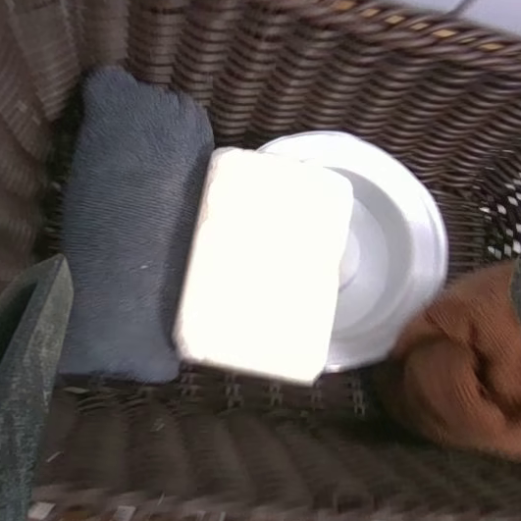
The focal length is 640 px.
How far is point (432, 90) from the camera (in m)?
0.27
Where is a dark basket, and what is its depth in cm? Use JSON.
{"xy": [220, 459], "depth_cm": 23.9}
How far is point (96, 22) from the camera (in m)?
0.24
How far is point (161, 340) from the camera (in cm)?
24.8
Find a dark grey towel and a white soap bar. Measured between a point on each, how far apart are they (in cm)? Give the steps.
Dark grey towel: pixel (146, 135), depth ≈ 25.4 cm
White soap bar: pixel (277, 199), depth ≈ 27.3 cm
Gap in the image plane ≈ 5.8 cm
Depth gap = 27.3 - 25.4 = 1.9 cm
Straight-line distance = √(gap in the image plane² + depth gap²) = √(5.8² + 1.9²) = 6.1 cm
